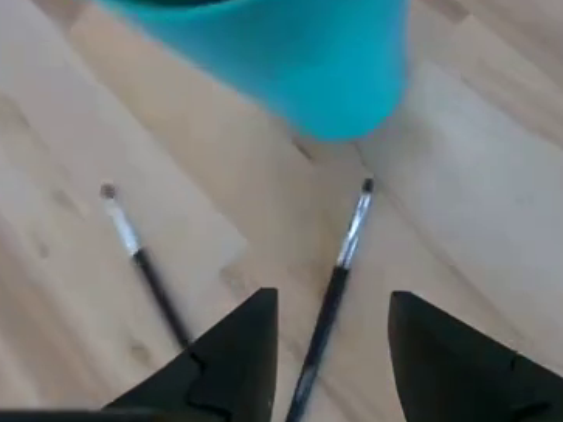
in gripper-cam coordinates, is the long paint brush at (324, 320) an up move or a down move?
down
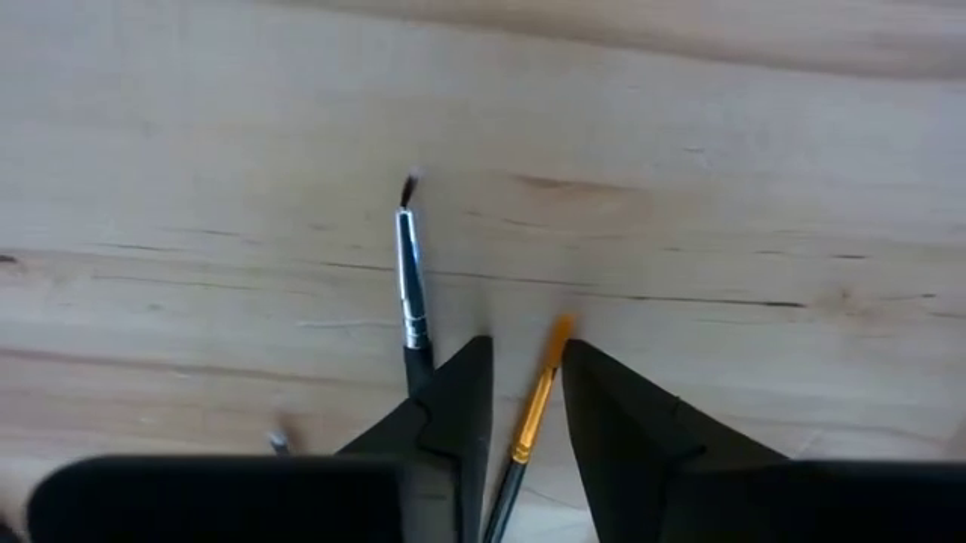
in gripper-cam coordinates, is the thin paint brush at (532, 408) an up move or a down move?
down
